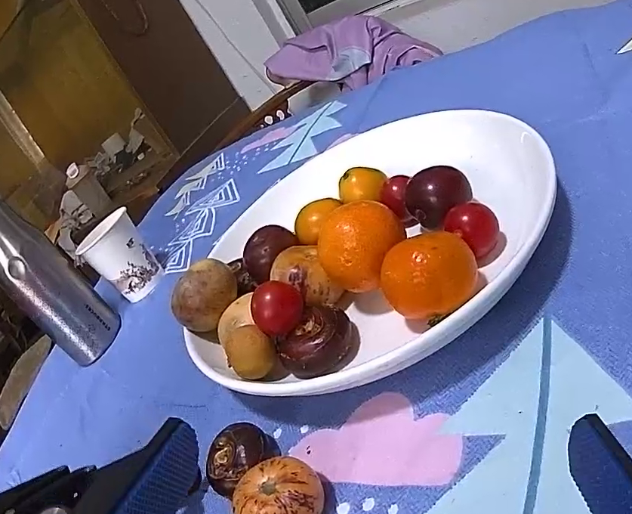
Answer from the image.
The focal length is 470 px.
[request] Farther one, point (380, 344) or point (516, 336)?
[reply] point (380, 344)
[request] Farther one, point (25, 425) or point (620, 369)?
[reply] point (25, 425)
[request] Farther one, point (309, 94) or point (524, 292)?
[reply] point (309, 94)
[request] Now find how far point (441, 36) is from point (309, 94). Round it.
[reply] 44 centimeters
